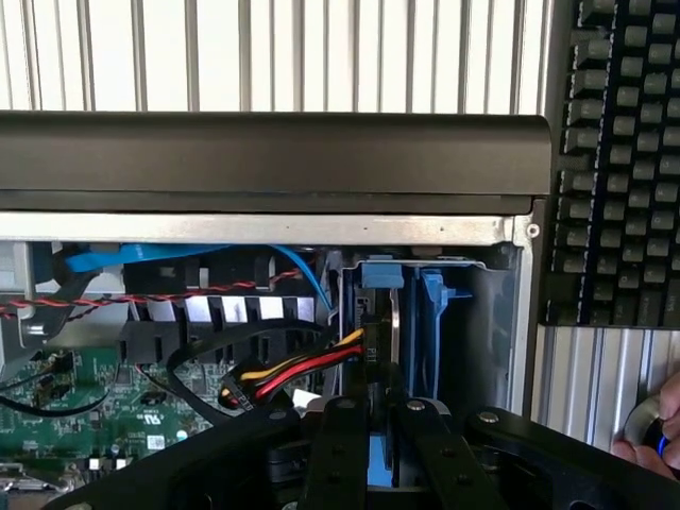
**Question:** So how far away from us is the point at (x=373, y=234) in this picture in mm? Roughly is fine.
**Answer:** around 152 mm

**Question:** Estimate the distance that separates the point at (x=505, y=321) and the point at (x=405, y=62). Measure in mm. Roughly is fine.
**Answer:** around 227 mm

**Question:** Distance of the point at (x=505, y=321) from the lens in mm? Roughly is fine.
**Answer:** around 174 mm

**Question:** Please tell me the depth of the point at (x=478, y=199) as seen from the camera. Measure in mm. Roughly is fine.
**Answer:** around 151 mm

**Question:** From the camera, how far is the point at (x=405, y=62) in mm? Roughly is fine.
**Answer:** around 317 mm

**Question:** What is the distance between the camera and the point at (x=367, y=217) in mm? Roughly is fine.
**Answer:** around 152 mm

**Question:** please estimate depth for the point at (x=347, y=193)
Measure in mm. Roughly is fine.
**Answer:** around 151 mm

